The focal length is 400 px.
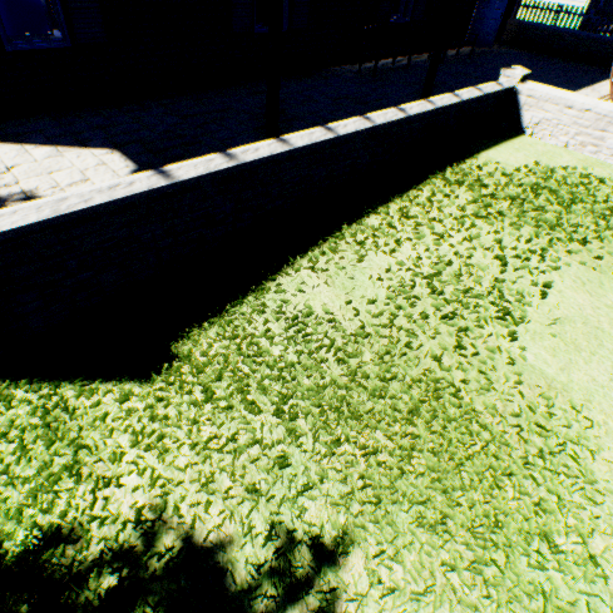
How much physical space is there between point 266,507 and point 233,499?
27 cm

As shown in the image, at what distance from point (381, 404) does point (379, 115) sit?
4303mm

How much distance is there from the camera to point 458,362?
161 inches

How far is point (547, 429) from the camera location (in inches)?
141

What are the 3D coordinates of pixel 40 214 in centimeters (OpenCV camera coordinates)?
(-227, -78, 335)

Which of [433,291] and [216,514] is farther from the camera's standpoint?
[433,291]

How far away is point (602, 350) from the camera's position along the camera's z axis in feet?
14.0

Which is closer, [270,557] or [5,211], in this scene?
[270,557]

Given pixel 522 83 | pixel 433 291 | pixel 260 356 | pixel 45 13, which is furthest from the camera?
pixel 45 13

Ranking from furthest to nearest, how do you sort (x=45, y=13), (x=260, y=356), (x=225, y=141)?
(x=45, y=13), (x=225, y=141), (x=260, y=356)

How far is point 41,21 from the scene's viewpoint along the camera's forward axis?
35.6 ft

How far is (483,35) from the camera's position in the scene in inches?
589

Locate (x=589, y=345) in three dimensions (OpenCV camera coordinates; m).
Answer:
(2.98, 0.41, 4.31)

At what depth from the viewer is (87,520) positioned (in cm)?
302

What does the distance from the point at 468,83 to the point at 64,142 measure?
33.9 ft

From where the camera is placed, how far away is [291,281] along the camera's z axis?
479cm

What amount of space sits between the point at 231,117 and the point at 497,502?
7473mm

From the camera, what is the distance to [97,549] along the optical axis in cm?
291

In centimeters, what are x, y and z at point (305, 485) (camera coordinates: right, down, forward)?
(-1, 143, 322)

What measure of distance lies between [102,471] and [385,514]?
7.61 ft

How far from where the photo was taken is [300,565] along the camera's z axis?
290cm

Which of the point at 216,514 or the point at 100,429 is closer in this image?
the point at 216,514

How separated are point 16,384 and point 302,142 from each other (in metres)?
4.09
